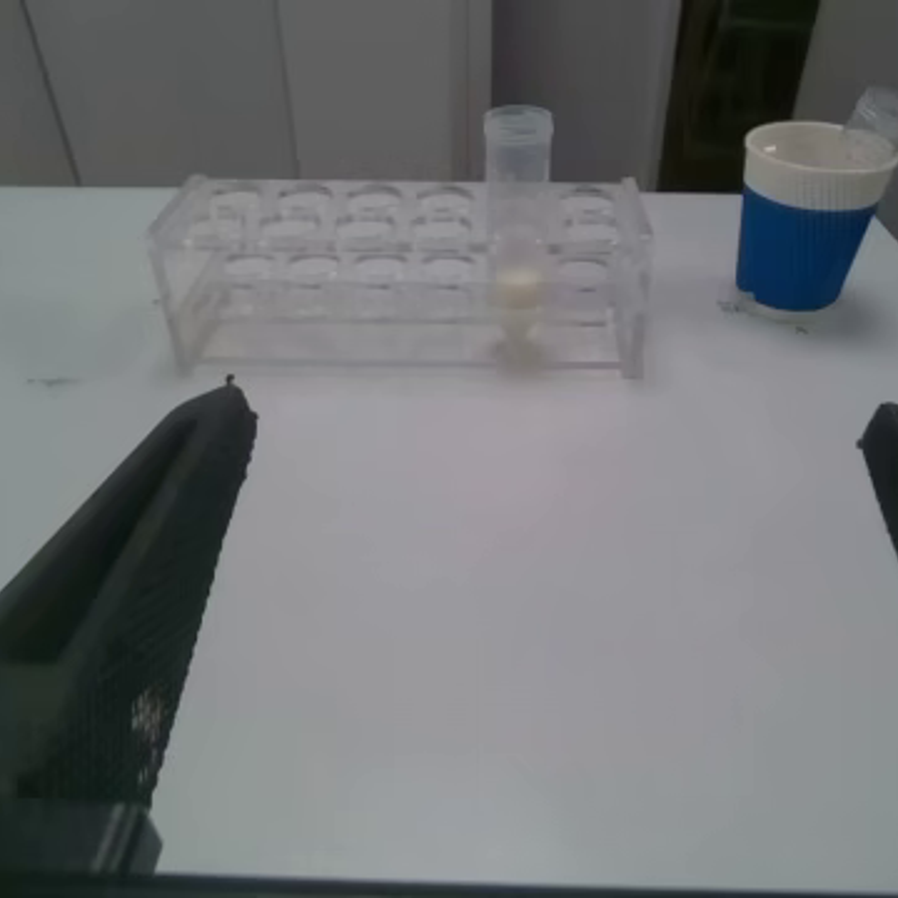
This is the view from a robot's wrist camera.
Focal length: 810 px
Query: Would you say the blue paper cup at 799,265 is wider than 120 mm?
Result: No.
